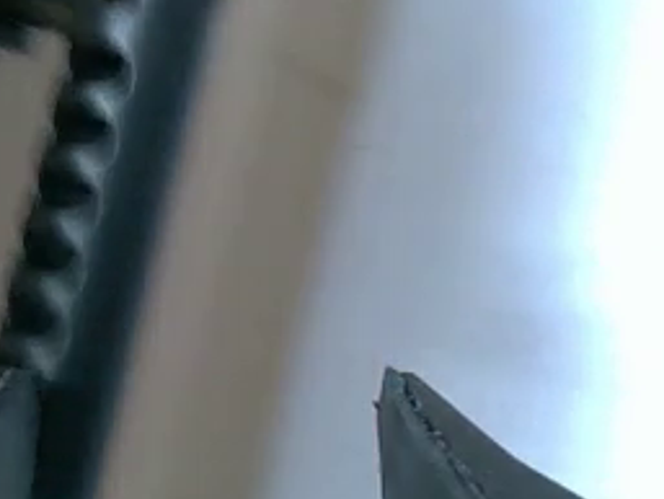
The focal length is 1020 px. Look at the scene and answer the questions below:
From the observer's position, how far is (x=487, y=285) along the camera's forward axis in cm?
44.4

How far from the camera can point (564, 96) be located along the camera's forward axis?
1.447 feet

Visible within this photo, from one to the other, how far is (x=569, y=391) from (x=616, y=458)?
32 millimetres

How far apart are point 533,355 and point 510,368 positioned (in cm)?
1.1

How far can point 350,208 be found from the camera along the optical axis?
476 millimetres

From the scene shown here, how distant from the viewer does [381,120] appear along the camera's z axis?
0.475 m

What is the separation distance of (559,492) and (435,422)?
0.023 meters

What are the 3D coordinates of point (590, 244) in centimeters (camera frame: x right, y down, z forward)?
(10.6, -0.2, 42.8)

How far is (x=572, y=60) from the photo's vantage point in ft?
1.449

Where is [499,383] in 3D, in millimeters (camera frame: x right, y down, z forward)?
(71, 57, 436)

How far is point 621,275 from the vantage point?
42.1 centimetres

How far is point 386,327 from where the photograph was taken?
0.461m

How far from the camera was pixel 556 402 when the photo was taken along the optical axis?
425 millimetres

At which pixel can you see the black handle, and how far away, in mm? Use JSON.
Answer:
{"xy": [71, 228], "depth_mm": 176}

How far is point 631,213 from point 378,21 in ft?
0.487
